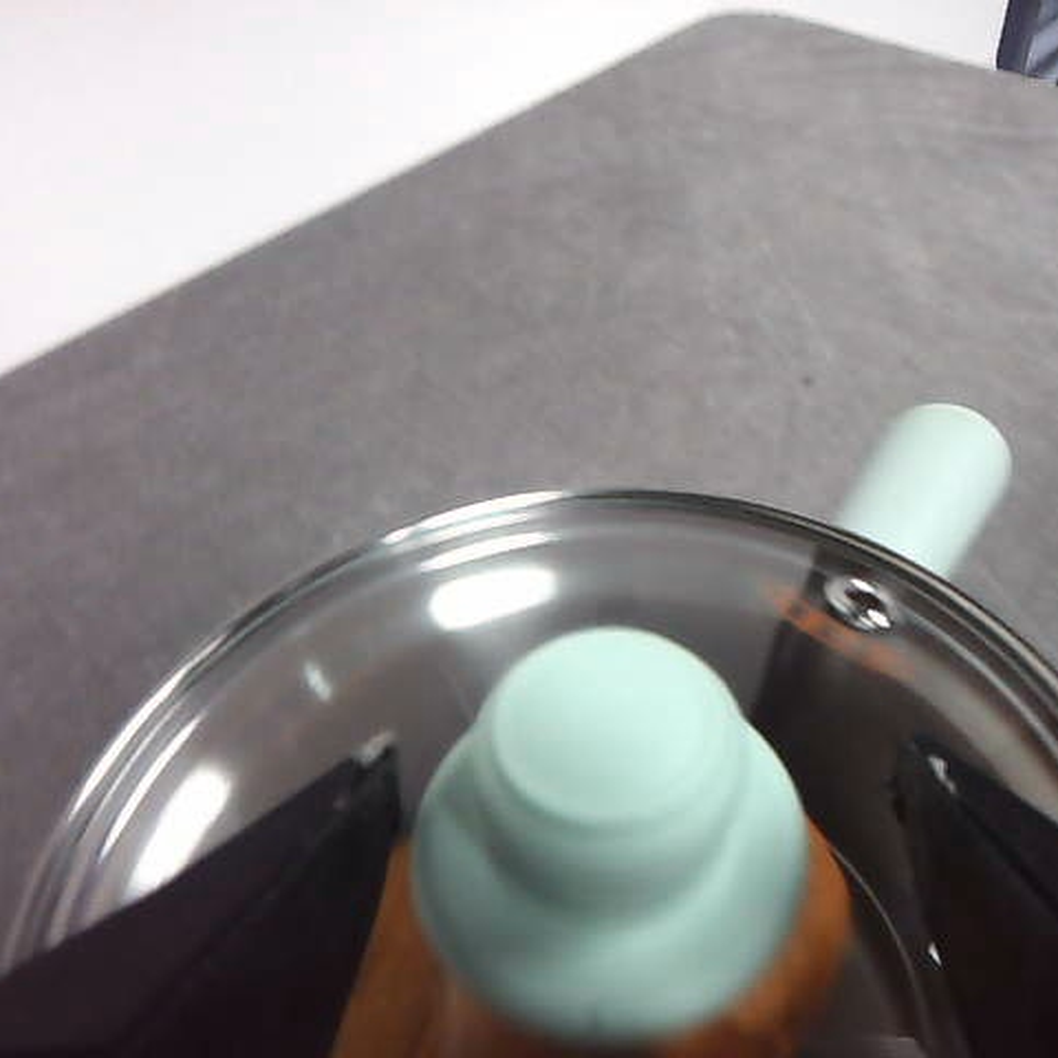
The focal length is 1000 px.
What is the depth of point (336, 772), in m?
0.110
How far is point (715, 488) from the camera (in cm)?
39.9
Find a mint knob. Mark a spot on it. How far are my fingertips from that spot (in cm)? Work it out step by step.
Where the fingertips would meet: at (657, 770), depth ≈ 12.3 cm
Mint knob: at (605, 827), depth ≈ 10.4 cm
Forward = object depth - fingertip depth = 10.4 - 12.3 = -1.9 cm
Right of the fingertips ≈ -0.6 cm
Down from the fingertips ≈ 0.1 cm
Straight-line distance = sqrt(forward^2 + right^2 + down^2) = sqrt((-1.9)^2 + (-0.6)^2 + 0.1^2) = 2.0 cm
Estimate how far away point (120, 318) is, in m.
0.477
